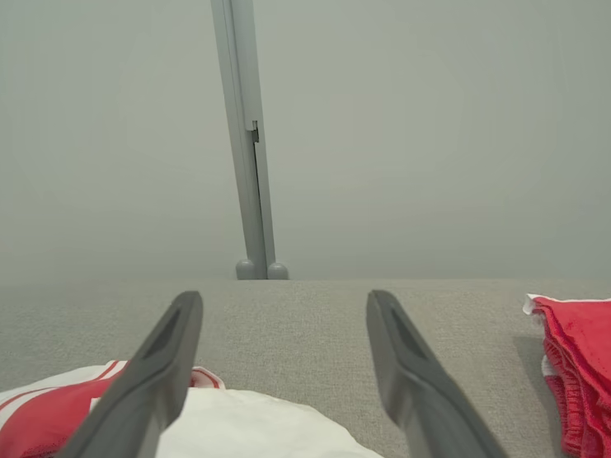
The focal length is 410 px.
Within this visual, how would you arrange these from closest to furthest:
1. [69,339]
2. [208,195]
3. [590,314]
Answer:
[590,314]
[69,339]
[208,195]

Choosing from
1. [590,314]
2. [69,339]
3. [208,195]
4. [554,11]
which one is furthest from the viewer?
[208,195]

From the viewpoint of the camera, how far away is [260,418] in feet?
0.750

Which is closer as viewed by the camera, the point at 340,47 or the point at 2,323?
the point at 2,323

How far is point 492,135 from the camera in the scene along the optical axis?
66.1cm

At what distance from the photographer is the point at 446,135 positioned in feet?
2.188

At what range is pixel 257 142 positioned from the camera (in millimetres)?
710

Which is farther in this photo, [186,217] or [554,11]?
[186,217]

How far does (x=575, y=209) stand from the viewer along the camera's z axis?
2.273ft

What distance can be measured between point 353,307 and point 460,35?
44.0cm

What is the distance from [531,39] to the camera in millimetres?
607

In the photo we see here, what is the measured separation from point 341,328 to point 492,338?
12.8 cm

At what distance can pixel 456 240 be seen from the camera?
0.733 metres

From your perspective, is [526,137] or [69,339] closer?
[69,339]

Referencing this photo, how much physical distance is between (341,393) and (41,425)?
0.193m

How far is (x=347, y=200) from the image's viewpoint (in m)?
0.722

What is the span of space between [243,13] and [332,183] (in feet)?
0.961

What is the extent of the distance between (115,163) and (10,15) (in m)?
0.284

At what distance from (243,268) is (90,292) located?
36.8 centimetres

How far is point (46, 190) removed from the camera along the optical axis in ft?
2.542

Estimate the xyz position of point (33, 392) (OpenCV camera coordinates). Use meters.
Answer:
(-0.157, 0.094, 0.214)

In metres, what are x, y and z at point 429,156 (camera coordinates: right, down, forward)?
(0.193, -0.116, 0.681)

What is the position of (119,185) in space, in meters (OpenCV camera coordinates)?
(-0.358, -0.084, 0.761)
